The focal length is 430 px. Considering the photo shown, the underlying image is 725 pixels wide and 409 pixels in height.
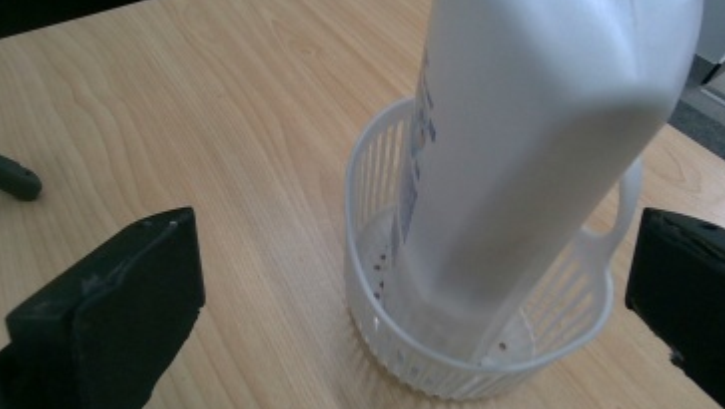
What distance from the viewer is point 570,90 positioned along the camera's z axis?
0.253 ft

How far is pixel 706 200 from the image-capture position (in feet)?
0.983

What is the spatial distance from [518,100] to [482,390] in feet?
0.477

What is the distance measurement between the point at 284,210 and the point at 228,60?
0.175 meters

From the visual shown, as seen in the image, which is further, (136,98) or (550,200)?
(136,98)

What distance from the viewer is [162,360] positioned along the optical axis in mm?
75

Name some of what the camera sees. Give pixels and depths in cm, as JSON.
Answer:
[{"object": "basket", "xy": [452, 370], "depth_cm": 17.0}, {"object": "bottle", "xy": [540, 126], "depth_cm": 8.5}]

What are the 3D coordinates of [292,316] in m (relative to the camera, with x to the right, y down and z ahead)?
(-0.039, 0.063, 0.247)

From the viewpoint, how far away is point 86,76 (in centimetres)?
36.9

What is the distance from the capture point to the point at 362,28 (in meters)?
0.415

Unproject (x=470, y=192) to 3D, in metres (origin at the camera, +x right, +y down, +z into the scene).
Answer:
(0.029, -0.003, 0.115)

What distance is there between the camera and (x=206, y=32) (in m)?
0.409

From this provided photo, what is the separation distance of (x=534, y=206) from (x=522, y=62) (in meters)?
0.037

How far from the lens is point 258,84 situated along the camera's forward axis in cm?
36.4

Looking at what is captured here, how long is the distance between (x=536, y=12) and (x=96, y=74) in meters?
0.395

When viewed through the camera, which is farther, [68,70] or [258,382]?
[68,70]

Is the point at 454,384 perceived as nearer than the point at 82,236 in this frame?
Yes

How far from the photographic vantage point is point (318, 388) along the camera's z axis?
0.735 feet
